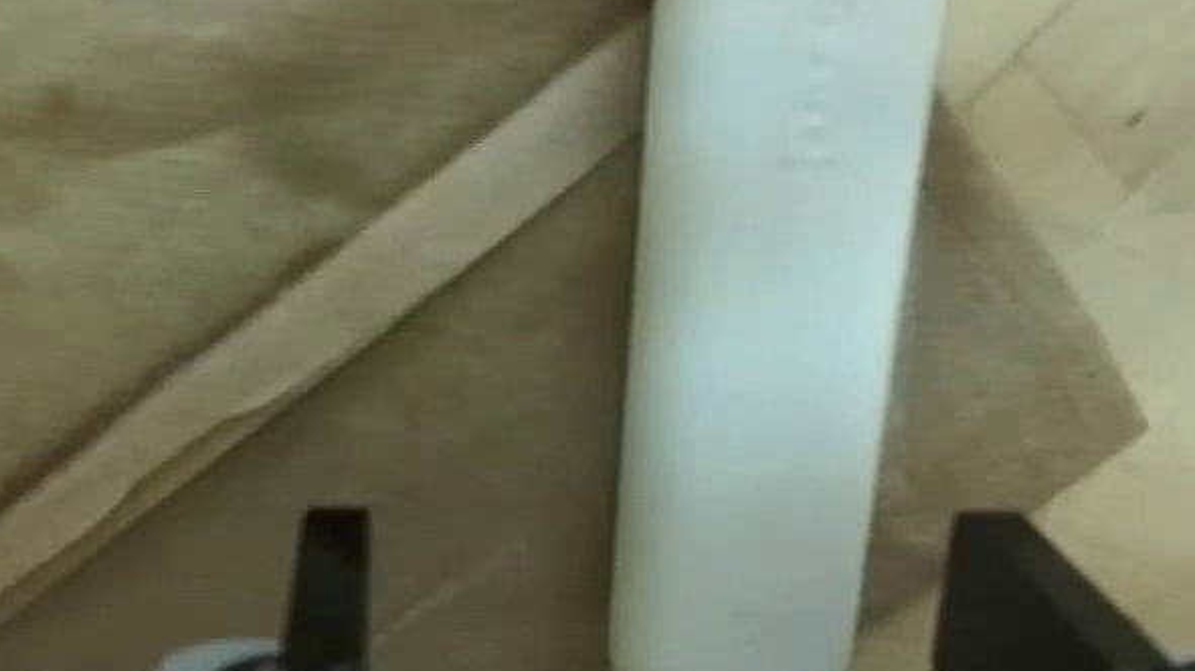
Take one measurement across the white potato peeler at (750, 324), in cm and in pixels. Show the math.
Physical size ~ 2.9 cm
Edges: (630, 315), (900, 337)
Apparent size = sqrt((900 - 630)**2 + (337 - 315)**2) = 271 px
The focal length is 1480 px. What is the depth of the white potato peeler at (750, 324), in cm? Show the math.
Distance from the camera = focal length * physical size / apparent size = 1480 * 2.9 / 271 = 15.8 cm
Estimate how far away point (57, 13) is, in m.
0.155
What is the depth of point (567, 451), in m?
0.180
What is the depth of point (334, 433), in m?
0.176
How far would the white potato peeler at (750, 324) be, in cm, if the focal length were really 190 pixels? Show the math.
Distance from the camera = focal length * physical size / apparent size = 190 * 2.9 / 271 = 2.0 cm
